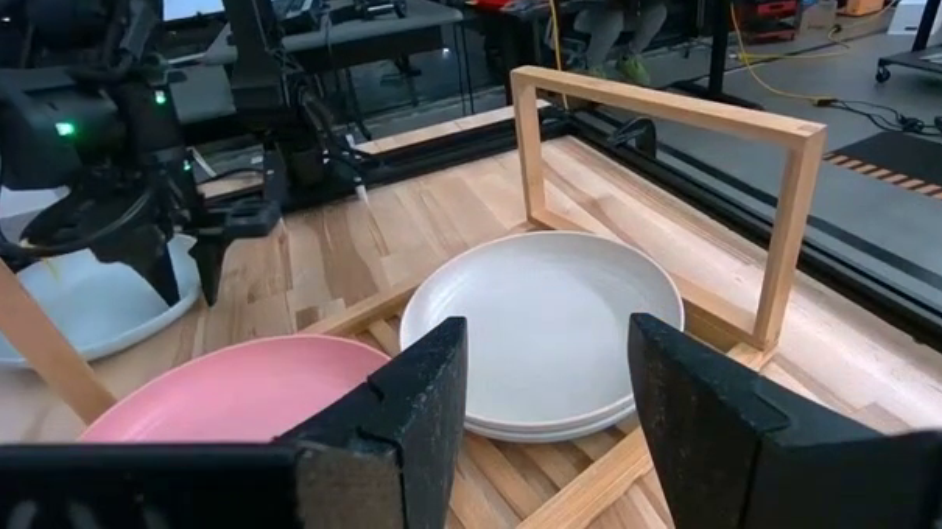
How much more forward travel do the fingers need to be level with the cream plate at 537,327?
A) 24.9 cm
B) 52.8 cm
A) 24.9 cm
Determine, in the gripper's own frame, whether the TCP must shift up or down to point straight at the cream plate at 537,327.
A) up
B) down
B) down
